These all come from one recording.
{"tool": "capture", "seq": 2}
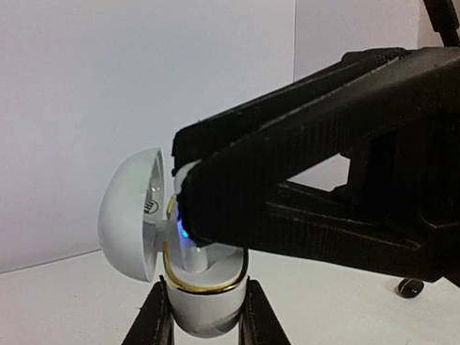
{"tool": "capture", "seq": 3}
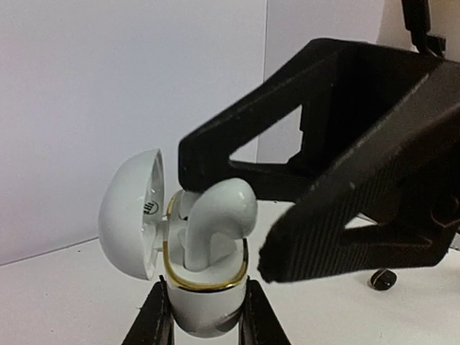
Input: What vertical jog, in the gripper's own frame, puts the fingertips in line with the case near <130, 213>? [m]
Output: up by 0.038
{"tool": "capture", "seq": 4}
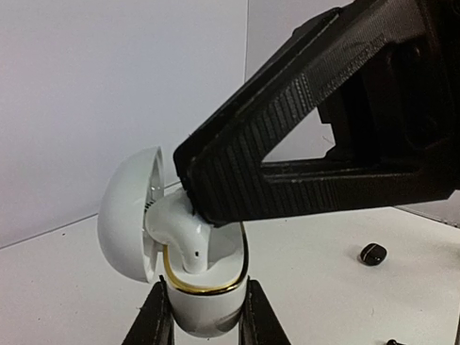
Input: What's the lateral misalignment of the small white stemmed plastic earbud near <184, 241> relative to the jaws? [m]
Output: left by 0.005
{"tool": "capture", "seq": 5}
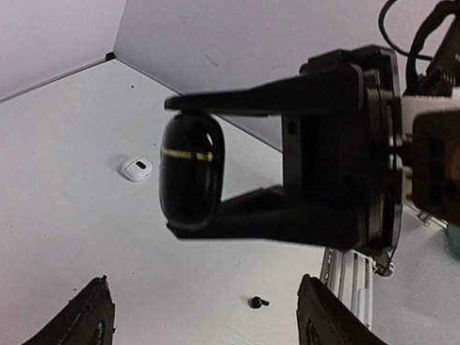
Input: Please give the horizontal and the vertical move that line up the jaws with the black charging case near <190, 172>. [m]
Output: left by 0.006; up by 0.028
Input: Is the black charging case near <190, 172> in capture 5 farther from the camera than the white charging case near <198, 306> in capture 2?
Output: yes
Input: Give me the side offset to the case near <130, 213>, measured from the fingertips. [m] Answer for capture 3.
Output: left by 0.018
